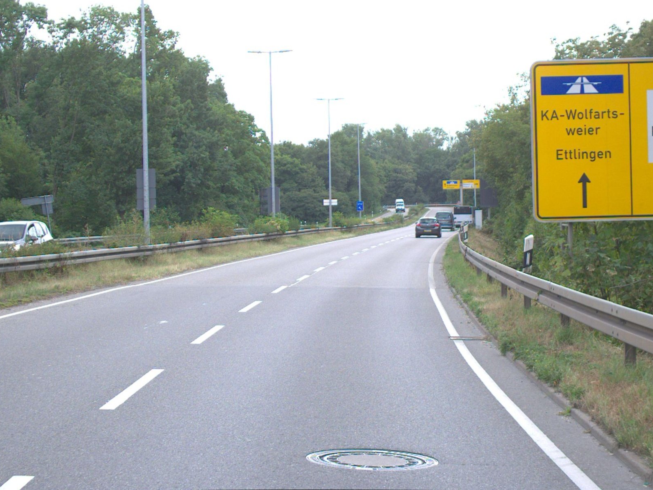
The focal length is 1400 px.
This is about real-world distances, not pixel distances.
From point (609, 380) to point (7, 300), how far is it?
45.6 ft

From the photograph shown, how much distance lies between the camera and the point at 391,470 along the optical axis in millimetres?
9037

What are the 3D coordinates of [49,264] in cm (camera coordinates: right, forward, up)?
(-619, 3118, -43)

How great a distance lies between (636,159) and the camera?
64.8ft

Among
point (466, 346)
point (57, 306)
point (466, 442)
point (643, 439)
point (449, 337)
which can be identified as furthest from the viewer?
point (57, 306)

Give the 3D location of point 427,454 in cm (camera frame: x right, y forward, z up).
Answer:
(69, 957, -142)

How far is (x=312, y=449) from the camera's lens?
954 centimetres

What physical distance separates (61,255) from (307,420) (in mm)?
21950

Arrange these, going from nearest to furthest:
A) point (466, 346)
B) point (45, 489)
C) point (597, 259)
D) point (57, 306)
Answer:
point (45, 489) < point (466, 346) < point (57, 306) < point (597, 259)

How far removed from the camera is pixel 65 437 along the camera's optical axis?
995 centimetres

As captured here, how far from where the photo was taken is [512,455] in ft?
31.4

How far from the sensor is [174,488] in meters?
8.11

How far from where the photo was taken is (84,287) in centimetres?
2820

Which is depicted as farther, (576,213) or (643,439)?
(576,213)

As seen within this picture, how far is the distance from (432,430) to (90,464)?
9.49 feet

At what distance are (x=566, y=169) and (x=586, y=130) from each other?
61cm

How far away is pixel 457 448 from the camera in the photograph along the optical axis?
9.90m

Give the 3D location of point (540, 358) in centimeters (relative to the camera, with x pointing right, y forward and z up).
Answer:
(220, 1439, -116)

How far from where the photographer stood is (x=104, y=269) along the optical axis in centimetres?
3562

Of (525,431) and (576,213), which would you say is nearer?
(525,431)

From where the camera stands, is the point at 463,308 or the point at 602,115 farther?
the point at 463,308

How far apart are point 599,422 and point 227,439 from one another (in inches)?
113

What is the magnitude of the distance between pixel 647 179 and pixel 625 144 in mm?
568
